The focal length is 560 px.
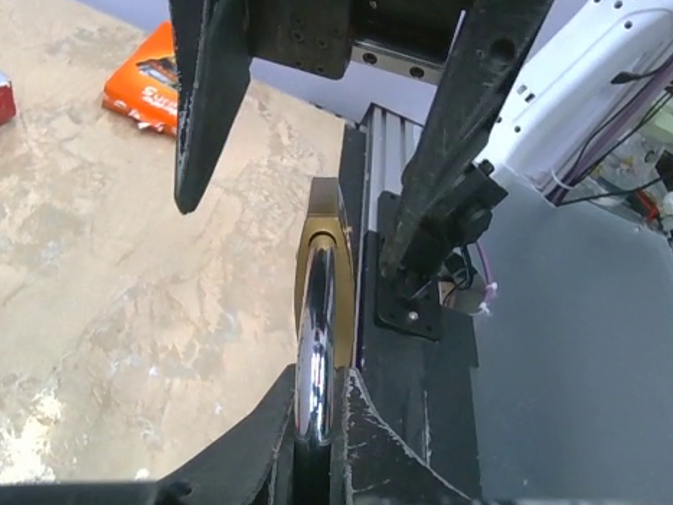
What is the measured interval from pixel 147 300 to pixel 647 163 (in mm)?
778

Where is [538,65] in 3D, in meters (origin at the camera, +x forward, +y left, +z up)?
(0.459, -0.165, 0.152)

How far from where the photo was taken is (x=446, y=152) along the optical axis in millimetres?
179

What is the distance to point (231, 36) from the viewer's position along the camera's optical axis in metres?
0.200

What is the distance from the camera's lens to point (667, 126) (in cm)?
78.2

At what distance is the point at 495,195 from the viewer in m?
0.496

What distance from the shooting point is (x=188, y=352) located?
0.429 meters

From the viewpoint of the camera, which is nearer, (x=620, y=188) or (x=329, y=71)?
(x=329, y=71)

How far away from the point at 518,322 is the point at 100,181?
445 millimetres

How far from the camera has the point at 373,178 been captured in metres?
0.686

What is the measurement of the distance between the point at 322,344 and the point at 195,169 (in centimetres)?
10.5

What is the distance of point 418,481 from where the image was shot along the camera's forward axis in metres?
0.075

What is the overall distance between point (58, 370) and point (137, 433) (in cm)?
6.9

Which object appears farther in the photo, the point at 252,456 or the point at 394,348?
the point at 394,348

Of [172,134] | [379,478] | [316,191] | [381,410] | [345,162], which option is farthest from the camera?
[345,162]

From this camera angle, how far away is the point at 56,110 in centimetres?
54.6

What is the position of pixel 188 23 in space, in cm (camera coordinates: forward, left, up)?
(18.1, 4.6, 7.1)

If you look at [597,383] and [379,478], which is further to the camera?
[597,383]

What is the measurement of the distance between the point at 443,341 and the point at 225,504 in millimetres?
492

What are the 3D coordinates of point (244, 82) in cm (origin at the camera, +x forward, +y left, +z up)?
(22.8, 3.7, 6.7)

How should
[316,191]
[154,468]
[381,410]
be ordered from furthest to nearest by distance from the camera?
1. [381,410]
2. [154,468]
3. [316,191]

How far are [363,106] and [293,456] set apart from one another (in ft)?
2.447

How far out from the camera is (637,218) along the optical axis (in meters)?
0.940
